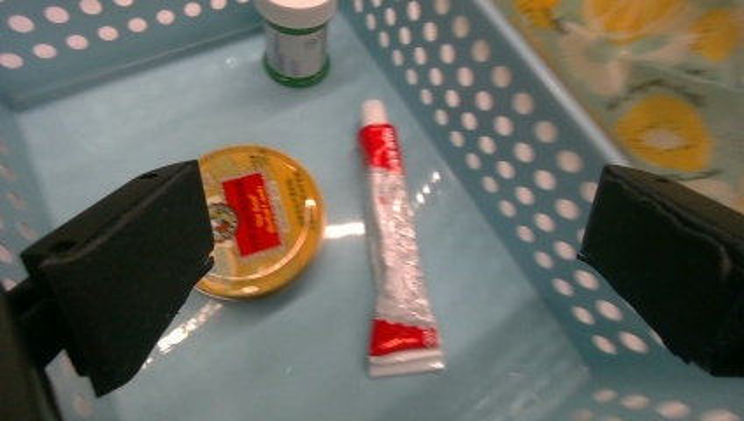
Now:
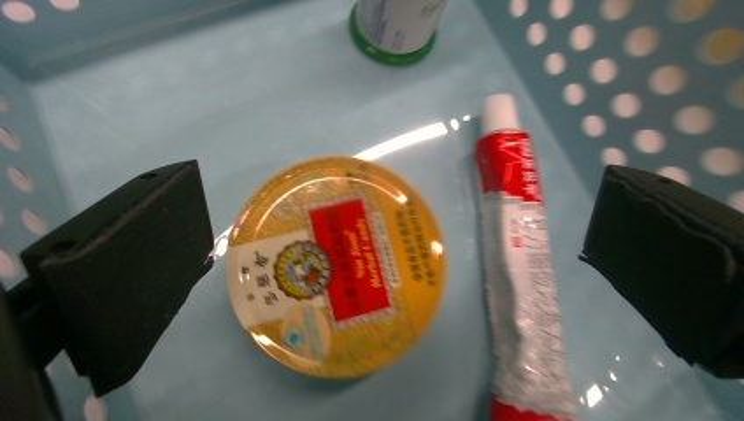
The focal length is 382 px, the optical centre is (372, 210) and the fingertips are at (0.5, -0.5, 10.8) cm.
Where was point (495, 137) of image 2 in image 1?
[367, 129]
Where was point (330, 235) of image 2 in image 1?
[237, 198]
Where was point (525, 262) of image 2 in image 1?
[390, 214]
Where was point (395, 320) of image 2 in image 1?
[285, 254]
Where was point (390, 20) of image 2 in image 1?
[285, 53]
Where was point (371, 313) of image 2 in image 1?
[266, 250]
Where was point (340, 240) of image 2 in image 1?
[245, 201]
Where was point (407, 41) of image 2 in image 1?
[302, 68]
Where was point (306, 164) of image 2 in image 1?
[220, 150]
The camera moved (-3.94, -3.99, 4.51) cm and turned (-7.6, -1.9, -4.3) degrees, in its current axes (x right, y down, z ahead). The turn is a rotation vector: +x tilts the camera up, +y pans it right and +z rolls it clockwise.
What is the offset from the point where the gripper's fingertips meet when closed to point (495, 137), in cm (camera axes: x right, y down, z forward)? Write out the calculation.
Match in image 1: (367, 129)
Lens distortion: small
Corrected for the turn = (367, 129) rotated by (7.6, 1.9, 4.3) degrees = (388, 75)
Shift in x = 388 − 495 = -107 px
Pixels from centre = 388 − 372 = 16 px
Depth = (focal length × move right − pixels from centre × move ahead) / shift = (382 × (-3.94) − 16 × 4.51) / (-107) = (-1505.08 − 72.16) / (-107) = -1577.24 / (-107) = 14.7 cm
Right of the camera = (x − centre x) × depth / focal length = (495 − 372) × 14.7 / 382 = 4.7 cm
Down from the camera = (y − centre y) × depth / focal length = (137 − 210) × 14.7 / 382 = -2.8 cm
Offset = (right, down, depth) − fingertips = (4.7, -2.8, 14.7) − (0.5, -0.5, 10.8) = (4.2, -2.3, 3.9) cm
Is that point where the fingertips would close? no
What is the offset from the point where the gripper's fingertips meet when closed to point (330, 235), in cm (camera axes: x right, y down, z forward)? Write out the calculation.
Match in image 1: (237, 198)
Lens distortion: small
Corrected for the turn = (237, 198) rotated by (7.6, 1.9, 4.3) degrees = (252, 138)
Shift in y = 138 − 235 = -97 px
Pixels from centre = 138 − 210 = -72 px
Depth = (focal length × move down − pixels from centre × move ahead) / shift = (382 × (-3.99) − (-72) × 4.51) / (-97) = (-1524.18 − (-324.72)) / (-97) = -1199.46 / (-97) = 12.4 cm
Right of the camera = (x − centre x) × depth / focal length = (330 − 372) × 12.4 / 382 = -1.4 cm
Down from the camera = (y − centre y) × depth / focal length = (235 − 210) × 12.4 / 382 = 0.8 cm
Offset = (right, down, depth) − fingertips = (-1.4, 0.8, 12.4) − (0.5, -0.5, 10.8) = (-1.9, 1.3, 1.6) cm
Is that point where the fingertips would close? maybe
